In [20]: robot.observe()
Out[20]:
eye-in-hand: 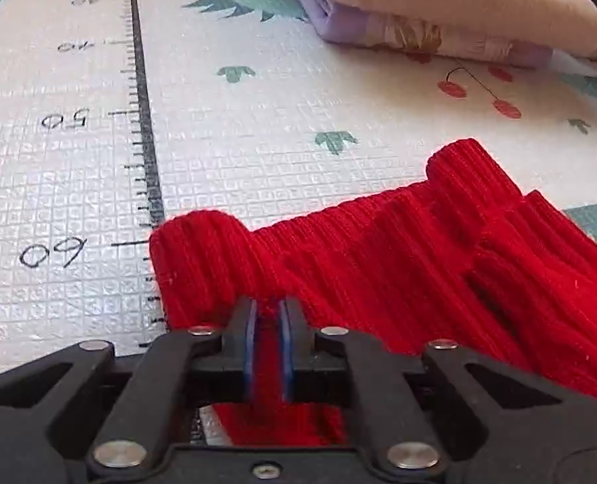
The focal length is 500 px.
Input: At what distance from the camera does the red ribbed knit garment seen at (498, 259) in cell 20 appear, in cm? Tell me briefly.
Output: Depth: 17.6 cm.
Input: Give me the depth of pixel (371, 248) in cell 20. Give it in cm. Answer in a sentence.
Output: It's about 18.8 cm away.
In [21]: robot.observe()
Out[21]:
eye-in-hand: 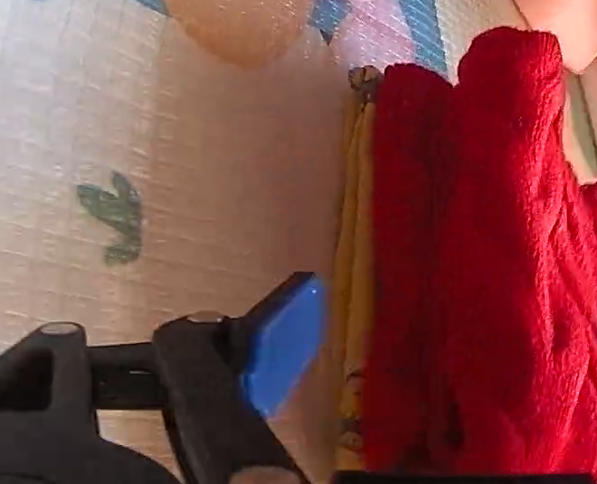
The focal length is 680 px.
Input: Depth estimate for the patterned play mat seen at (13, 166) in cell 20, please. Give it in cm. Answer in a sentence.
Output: It's about 21.9 cm away.
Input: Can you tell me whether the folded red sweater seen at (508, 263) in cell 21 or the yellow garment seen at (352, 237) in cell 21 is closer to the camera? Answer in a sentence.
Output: That would be the folded red sweater.
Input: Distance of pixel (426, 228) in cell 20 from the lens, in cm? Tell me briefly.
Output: Maybe 18.6 cm.
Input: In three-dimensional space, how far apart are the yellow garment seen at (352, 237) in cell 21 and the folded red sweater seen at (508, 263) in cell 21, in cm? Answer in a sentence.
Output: The distance is about 7.6 cm.
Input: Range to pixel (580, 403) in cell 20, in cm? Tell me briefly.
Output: Maybe 6.9 cm.
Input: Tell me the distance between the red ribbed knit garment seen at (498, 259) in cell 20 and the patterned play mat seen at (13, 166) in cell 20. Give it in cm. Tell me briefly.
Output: Just about 22.8 cm.
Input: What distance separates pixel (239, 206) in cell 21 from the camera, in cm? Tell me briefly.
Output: Around 24.4 cm.
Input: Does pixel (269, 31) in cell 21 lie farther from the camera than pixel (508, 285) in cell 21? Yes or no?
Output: Yes
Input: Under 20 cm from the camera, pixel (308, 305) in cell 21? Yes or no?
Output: Yes
